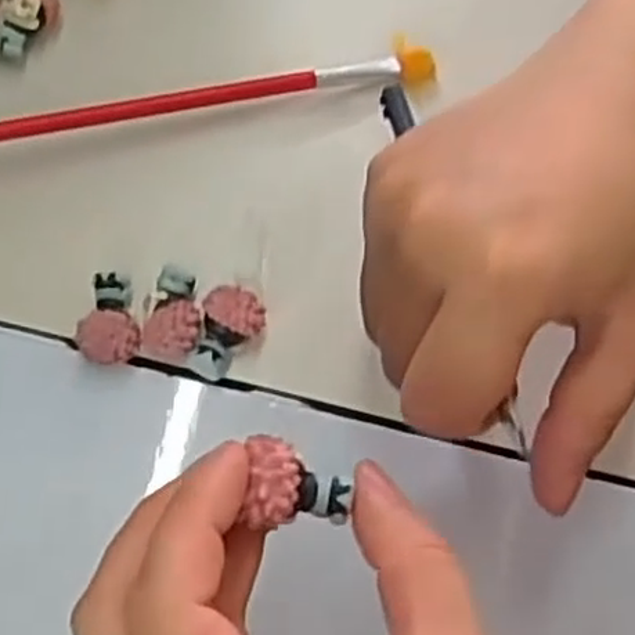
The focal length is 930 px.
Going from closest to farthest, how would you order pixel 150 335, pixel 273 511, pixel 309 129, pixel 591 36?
pixel 273 511 → pixel 591 36 → pixel 150 335 → pixel 309 129

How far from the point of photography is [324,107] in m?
0.330

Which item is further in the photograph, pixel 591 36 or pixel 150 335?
pixel 150 335

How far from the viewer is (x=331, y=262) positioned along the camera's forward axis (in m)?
0.316

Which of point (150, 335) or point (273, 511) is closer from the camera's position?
point (273, 511)

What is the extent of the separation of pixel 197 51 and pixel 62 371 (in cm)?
13.2

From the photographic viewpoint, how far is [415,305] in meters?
0.224

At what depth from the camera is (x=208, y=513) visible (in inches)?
7.03

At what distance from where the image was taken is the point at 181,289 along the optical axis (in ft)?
0.972

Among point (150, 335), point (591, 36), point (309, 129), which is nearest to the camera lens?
point (591, 36)

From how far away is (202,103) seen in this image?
32.0cm

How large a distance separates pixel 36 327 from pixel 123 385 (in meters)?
0.035

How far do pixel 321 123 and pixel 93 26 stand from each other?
9.4 centimetres

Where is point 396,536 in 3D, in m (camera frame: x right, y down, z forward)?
(0.016, 0.045, 0.194)

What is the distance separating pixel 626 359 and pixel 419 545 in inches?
2.96

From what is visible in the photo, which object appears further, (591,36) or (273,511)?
(591,36)

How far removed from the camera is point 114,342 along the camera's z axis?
0.930 feet

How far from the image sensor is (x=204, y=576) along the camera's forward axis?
17.1 centimetres

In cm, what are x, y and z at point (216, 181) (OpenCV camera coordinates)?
(-3.5, -4.6, 32.0)

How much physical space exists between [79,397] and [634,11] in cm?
19.8

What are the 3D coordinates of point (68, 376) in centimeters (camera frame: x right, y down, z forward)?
(-8.1, 1.9, 29.6)

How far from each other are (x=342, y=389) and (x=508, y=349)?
0.314 ft

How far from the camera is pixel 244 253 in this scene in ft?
1.031
